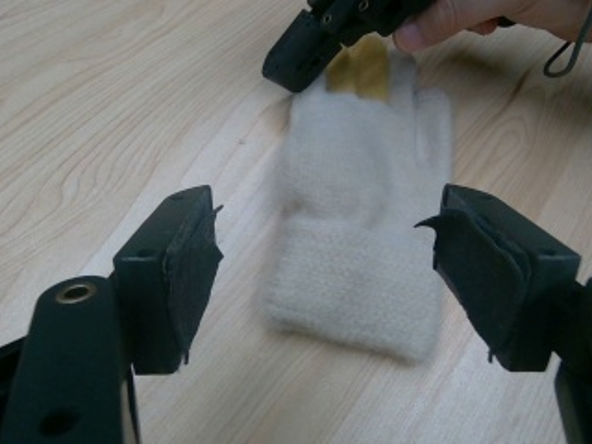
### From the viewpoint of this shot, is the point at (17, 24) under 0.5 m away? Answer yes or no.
yes

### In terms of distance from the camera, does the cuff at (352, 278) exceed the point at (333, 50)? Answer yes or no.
no

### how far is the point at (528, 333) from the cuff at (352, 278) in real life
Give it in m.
0.099

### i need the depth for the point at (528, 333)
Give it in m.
0.075

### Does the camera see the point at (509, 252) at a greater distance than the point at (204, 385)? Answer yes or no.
no

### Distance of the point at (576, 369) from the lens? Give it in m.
0.070

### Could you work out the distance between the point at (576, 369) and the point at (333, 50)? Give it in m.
0.183

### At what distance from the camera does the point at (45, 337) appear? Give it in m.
0.062

